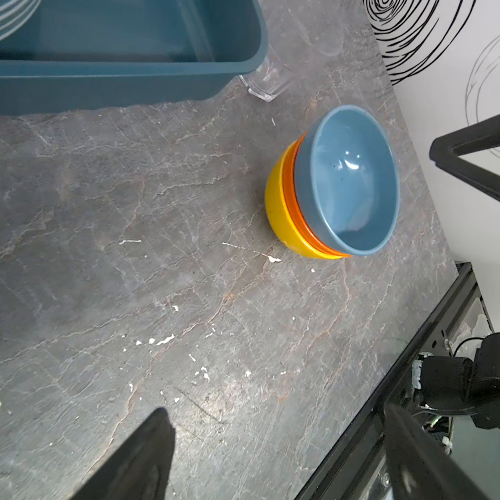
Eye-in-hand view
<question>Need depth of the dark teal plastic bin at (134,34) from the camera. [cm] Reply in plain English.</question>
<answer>Seen from the camera, the dark teal plastic bin at (134,34) lies at a depth of 26.1 centimeters.</answer>
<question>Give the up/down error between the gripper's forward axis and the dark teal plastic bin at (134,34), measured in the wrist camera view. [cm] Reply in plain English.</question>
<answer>In the end effector frame, the vertical misalignment between the approach axis and the dark teal plastic bin at (134,34) is 12.0 centimeters up.</answer>
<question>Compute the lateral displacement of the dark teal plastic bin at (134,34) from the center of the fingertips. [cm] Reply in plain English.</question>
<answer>The horizontal offset in the image from the tool tip to the dark teal plastic bin at (134,34) is 12.0 centimeters left.</answer>
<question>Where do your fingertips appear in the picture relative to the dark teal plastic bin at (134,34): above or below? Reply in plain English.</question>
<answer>In the picture, the fingertips are below the dark teal plastic bin at (134,34).</answer>
